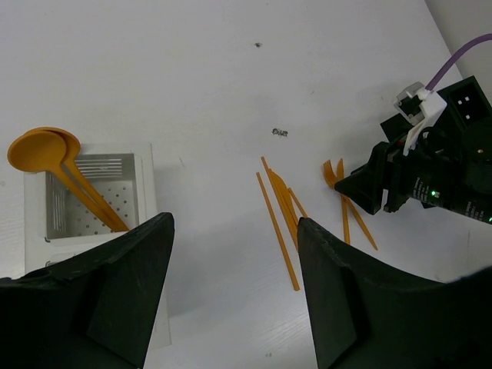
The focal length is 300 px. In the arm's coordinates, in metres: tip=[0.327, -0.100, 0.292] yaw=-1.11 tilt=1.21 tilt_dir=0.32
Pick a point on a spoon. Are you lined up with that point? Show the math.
Spoon: pixel (40, 150)
Going straight down, the gripper lands at: (169, 258)
Gap right in the picture ≈ -0.126 m
Gap up in the picture ≈ 0.070 m
Picture right, in the arm's axes = (cos(yaw), sin(yaw)) = (cos(-1.11), sin(-1.11)) = (0.445, -0.896)
Picture up, in the arm's axes = (-sin(yaw), cos(yaw)) = (0.896, 0.445)
Move = gap right · picture right + gap up · picture up = -0.126 · (0.445, -0.896) + 0.070 · (0.896, 0.445) = (0.007, 0.144) m
New position = tip + move = (0.327, -0.100) + (0.007, 0.144) = (0.334, 0.044) m
Length of the move = √(0.007² + 0.144²) = 0.144 m
Lined up (within 0.02 m)? 0.144 ≥ 0.02, so no
